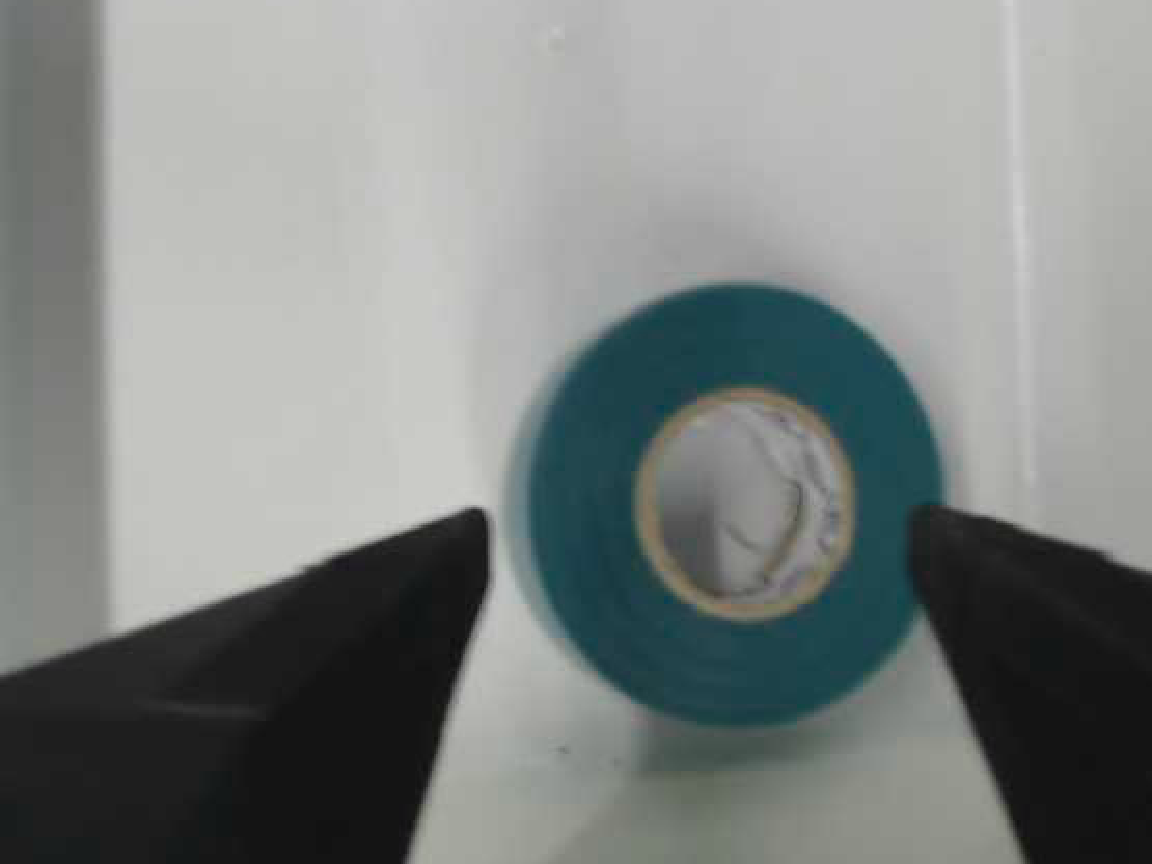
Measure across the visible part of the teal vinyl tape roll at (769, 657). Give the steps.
Actual size: about 7.1 cm
Opposite edges: (682, 718), (776, 290)
Size in the image = sqrt((776 - 682)^2 + (718 - 290)^2) = 438 px
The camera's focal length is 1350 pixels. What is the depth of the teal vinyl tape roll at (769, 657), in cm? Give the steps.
Distance from the camera = focal length * actual size / size in the image = 1350 * 7.1 / 438 = 21.9 cm
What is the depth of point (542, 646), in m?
0.227
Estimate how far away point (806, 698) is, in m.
0.219
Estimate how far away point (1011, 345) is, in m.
0.256
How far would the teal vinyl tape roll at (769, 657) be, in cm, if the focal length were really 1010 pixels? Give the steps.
Distance from the camera = focal length * actual size / size in the image = 1010 * 7.1 / 438 = 16.4 cm
